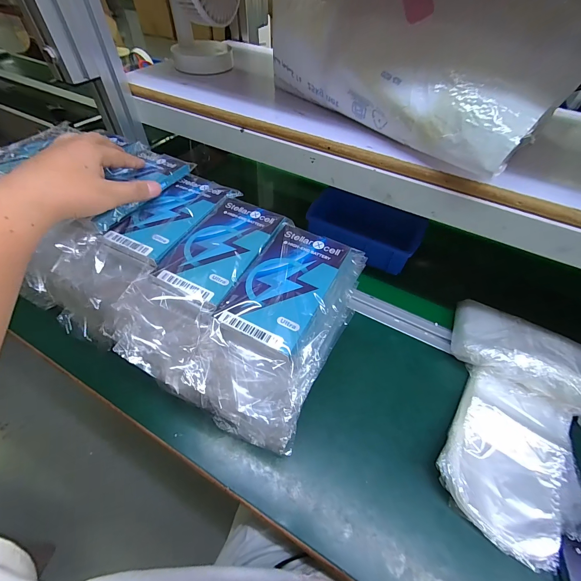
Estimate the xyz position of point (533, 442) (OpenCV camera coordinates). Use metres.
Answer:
(0.292, 0.183, 0.354)

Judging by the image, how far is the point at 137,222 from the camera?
0.313 m

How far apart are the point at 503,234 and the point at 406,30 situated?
9.02 inches

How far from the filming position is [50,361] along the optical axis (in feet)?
1.320

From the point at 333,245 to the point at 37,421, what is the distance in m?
1.138

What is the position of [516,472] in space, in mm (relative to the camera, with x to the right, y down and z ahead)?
(260, 209, 338)

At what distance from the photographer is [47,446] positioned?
36.05 inches

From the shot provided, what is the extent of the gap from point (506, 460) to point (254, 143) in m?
0.502

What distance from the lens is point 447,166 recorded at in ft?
1.029

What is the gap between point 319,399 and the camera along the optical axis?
1.321 ft

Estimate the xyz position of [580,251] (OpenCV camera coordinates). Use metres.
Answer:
(0.298, -0.040, 0.303)

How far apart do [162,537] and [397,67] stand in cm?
127.1

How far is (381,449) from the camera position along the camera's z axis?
36.8 centimetres

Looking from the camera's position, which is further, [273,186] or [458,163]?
[273,186]

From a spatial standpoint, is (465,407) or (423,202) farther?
(465,407)

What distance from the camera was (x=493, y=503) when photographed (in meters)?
0.320

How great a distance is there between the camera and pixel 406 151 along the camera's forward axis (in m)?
0.334

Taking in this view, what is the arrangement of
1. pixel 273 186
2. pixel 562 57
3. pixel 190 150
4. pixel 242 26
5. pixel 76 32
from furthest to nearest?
pixel 273 186
pixel 190 150
pixel 242 26
pixel 76 32
pixel 562 57

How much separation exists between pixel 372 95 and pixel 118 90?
36.5cm

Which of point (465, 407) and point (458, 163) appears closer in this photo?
point (458, 163)

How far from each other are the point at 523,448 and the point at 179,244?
45.7cm

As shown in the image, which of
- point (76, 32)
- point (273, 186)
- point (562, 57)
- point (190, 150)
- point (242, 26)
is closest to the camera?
point (562, 57)

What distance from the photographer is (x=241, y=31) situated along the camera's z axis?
1.958ft
